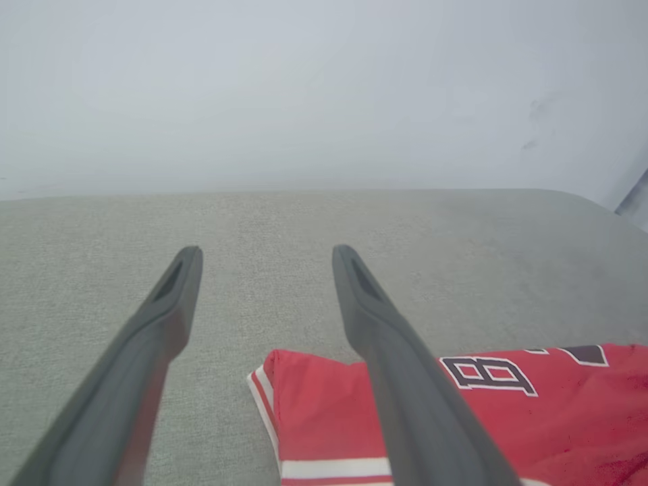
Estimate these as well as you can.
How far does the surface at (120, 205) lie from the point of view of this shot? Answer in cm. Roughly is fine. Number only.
39
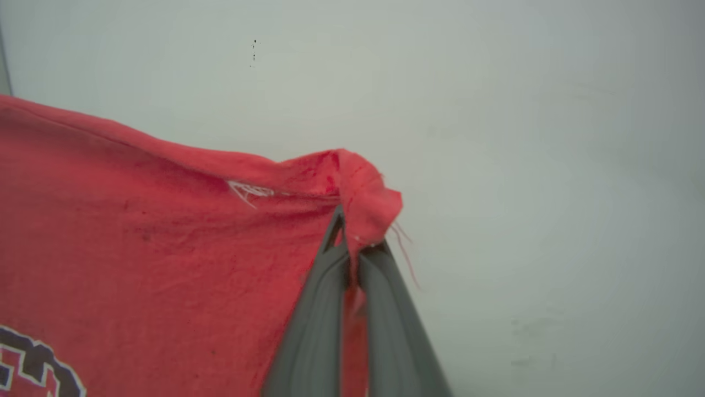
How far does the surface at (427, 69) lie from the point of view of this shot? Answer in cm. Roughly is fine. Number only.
38
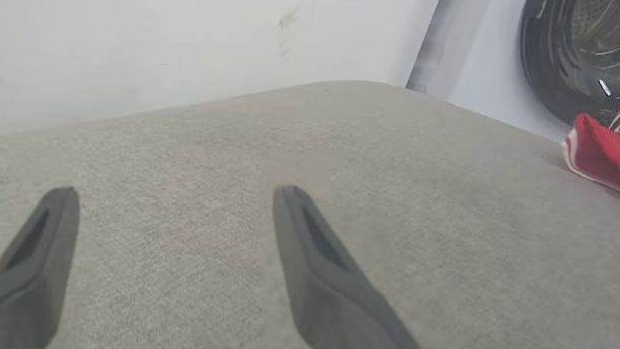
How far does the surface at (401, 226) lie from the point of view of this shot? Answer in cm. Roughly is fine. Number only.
29
